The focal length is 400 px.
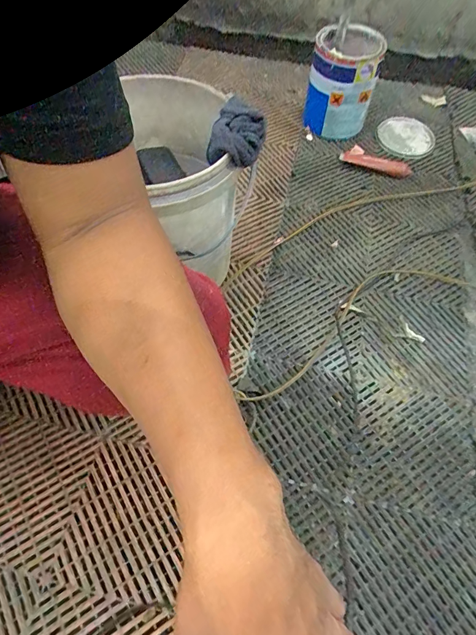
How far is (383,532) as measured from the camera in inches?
23.72

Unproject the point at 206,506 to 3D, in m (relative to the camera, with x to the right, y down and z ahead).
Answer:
(-0.017, 0.099, 0.212)

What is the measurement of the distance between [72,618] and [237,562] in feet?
1.589

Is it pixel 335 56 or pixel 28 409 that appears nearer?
pixel 28 409

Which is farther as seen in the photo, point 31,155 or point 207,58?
point 207,58

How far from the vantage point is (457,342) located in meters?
0.765

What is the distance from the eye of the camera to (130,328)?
0.834ft

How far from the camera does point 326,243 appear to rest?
86.6 cm

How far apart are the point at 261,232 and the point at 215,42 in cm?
72.9

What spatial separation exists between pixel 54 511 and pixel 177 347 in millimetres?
500

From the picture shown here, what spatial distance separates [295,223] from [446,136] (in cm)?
47.0

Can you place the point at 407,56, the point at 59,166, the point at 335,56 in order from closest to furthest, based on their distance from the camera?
1. the point at 59,166
2. the point at 335,56
3. the point at 407,56

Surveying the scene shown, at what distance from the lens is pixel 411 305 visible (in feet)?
2.601

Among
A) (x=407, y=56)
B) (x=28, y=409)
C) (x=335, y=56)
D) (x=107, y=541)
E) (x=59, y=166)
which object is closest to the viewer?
(x=59, y=166)

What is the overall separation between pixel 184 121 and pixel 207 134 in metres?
0.048

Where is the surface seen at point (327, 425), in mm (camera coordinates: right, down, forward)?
(151, 181, 679)

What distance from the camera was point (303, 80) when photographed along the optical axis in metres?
1.099

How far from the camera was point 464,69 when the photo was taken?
1173 millimetres

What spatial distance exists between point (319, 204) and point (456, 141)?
408 millimetres

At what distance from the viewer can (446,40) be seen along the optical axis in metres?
1.175

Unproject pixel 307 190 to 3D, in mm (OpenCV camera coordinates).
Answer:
(165, -304, 964)

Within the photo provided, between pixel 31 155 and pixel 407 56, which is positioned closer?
pixel 31 155

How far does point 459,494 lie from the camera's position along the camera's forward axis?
63.0 centimetres
